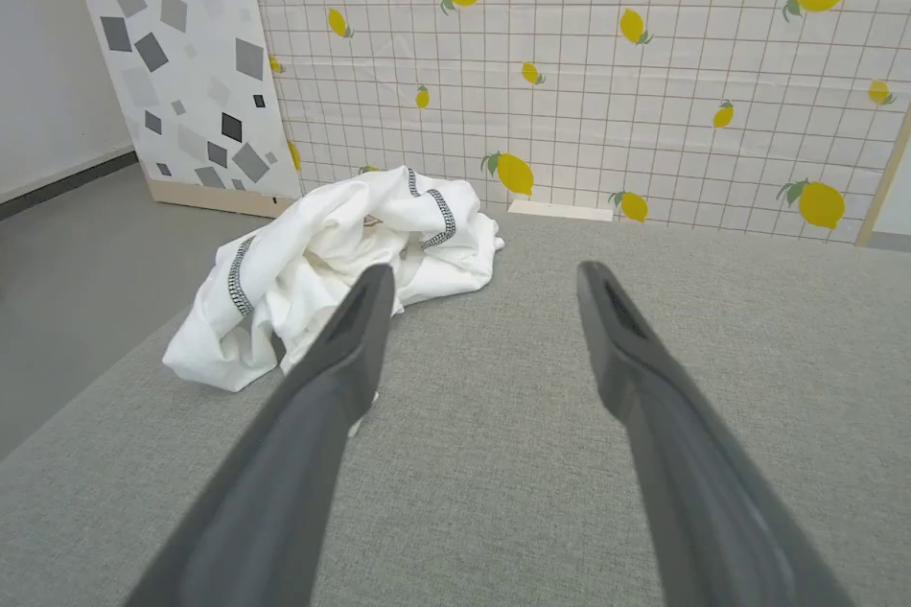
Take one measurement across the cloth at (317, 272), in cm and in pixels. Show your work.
Real size ≈ 23.2 cm
Endpoints: (176, 333), (480, 203)
Size in the image = √((480 − 176)² + (333 − 203)²) = 331 px
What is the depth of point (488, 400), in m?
0.29
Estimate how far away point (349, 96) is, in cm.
106.1
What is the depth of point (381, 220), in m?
0.34
